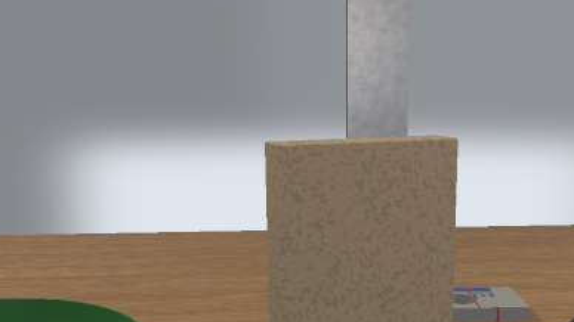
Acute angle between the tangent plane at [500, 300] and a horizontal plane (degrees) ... 1
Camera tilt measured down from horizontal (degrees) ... 6
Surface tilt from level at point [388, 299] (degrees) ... 90
